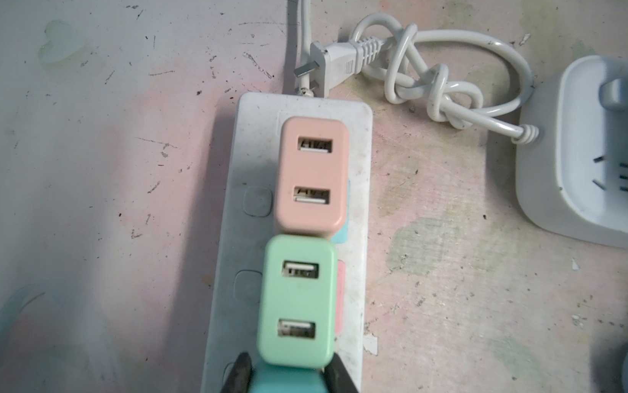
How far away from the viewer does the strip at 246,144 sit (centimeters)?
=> It's 13.9 centimeters away.
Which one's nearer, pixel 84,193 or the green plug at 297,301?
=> The closer one is the green plug at 297,301.
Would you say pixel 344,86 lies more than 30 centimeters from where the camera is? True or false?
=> false
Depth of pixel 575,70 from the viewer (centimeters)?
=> Around 17.3 centimeters.
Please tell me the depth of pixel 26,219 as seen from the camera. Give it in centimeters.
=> Pixel 26,219 sits about 14.5 centimeters away.
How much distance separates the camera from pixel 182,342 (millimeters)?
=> Somewhere near 142 millimeters.
